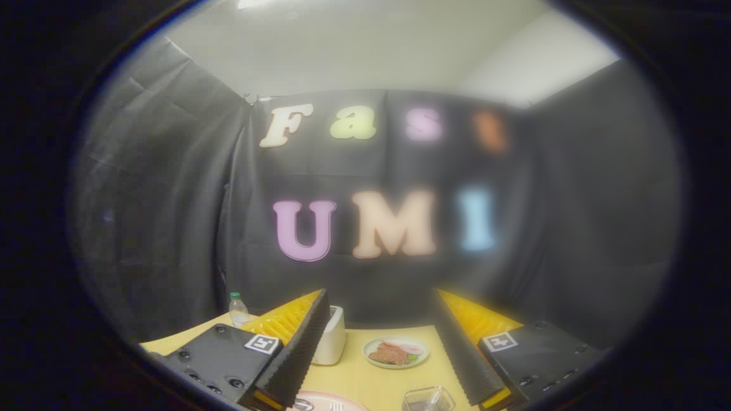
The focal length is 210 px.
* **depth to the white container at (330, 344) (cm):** 43
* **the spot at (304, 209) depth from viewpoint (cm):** 94
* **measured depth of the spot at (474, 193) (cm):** 88
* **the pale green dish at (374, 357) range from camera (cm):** 45
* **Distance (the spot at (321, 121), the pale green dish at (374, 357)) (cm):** 125
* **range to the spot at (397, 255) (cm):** 85
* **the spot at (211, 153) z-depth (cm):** 95
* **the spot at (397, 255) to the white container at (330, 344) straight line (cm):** 52
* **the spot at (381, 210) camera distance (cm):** 91
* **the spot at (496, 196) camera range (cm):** 87
